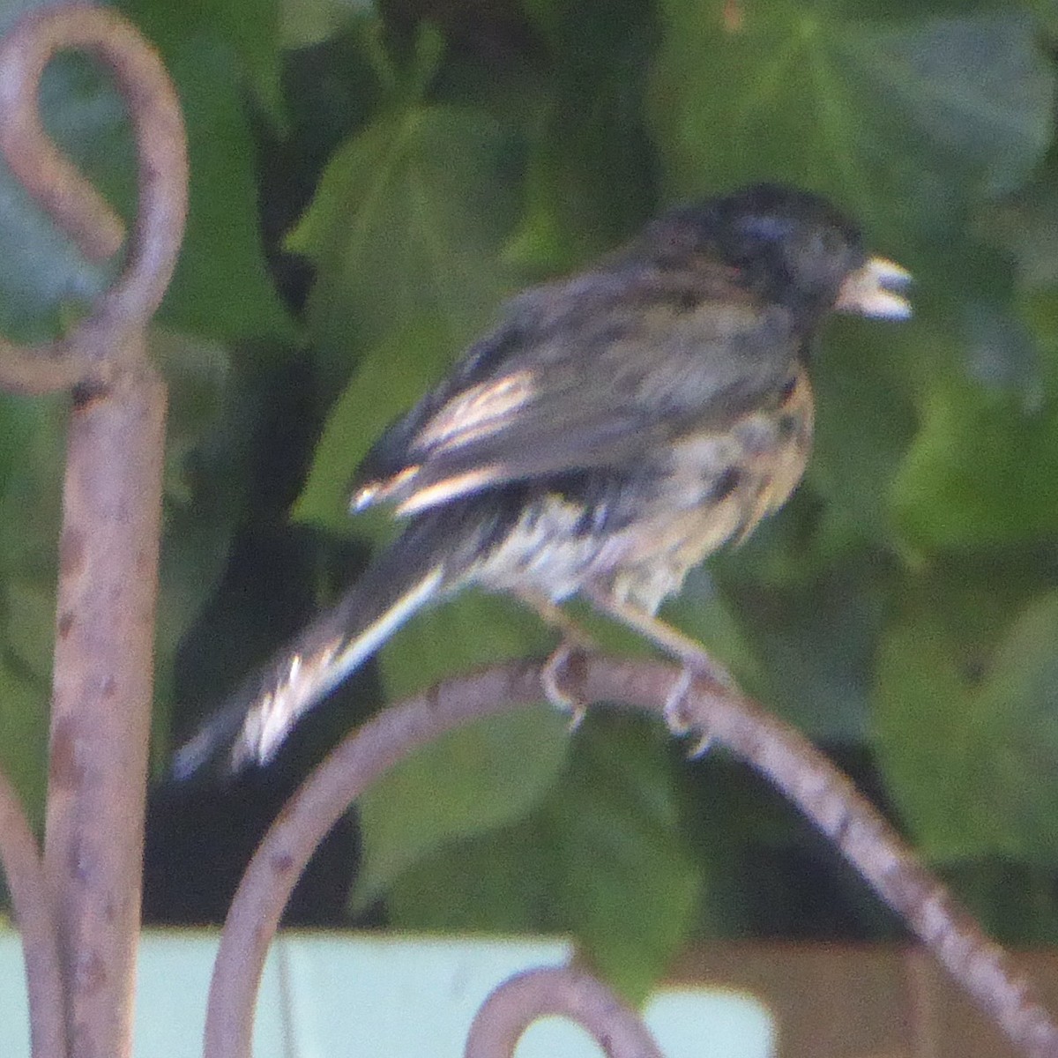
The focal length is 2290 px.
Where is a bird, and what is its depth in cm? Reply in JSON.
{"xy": [591, 443], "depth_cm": 34.8}
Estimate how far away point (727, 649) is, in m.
0.373
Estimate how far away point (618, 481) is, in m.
0.370
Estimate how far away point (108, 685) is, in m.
0.285
